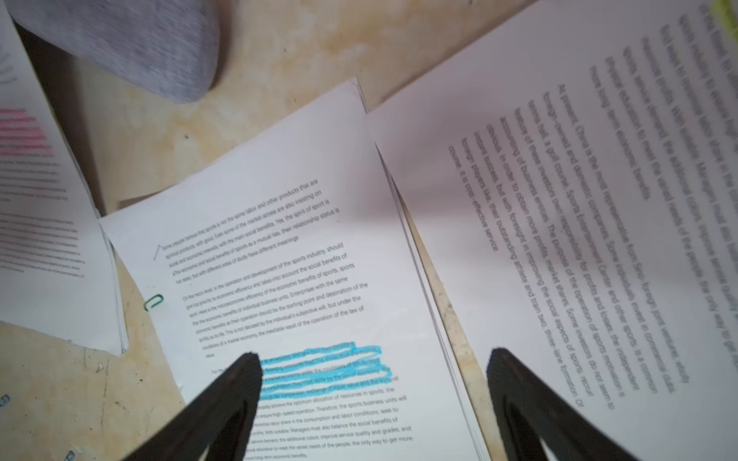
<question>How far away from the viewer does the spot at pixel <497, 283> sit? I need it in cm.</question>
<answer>13.7 centimetres.</answer>
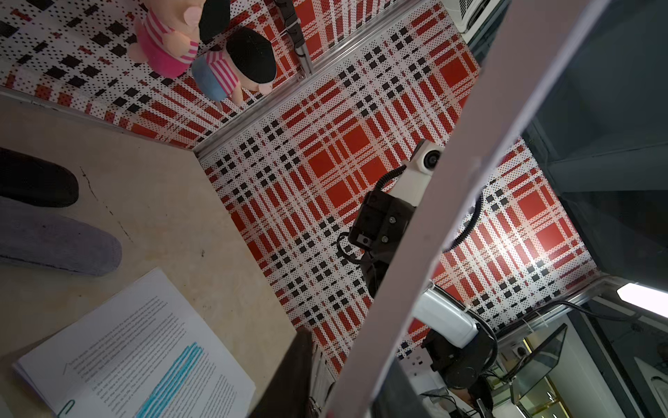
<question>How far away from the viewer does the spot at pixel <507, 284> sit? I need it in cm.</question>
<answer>76.6 centimetres.</answer>
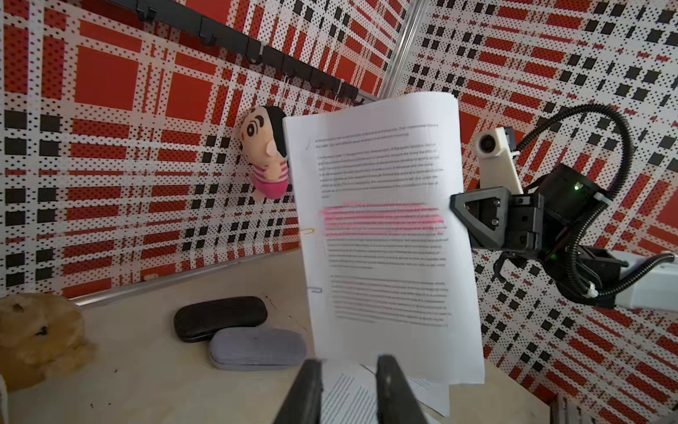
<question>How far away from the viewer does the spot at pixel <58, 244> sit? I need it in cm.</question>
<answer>48.1 centimetres.</answer>
